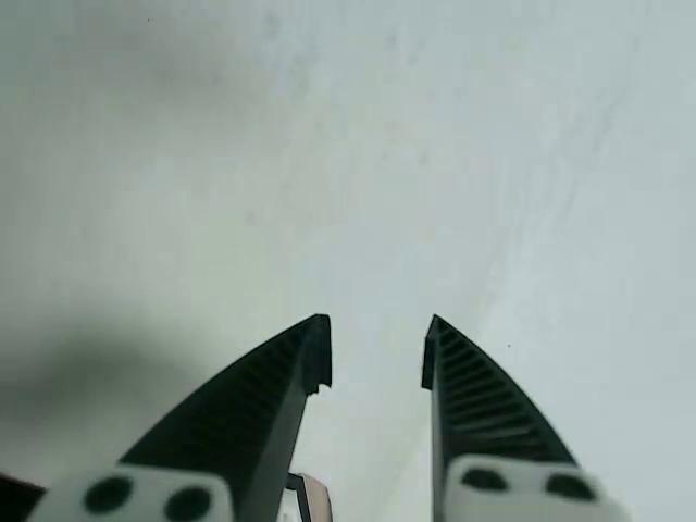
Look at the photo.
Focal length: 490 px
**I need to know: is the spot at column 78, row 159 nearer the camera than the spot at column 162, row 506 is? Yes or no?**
no

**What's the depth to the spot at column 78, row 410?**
9.5 inches

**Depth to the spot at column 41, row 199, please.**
8.8 inches

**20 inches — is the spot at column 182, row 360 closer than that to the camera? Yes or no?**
yes

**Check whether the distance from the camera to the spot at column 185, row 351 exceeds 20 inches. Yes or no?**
no

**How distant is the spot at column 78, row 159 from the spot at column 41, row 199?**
1.0 inches

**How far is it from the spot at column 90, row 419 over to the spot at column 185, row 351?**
2.3 inches

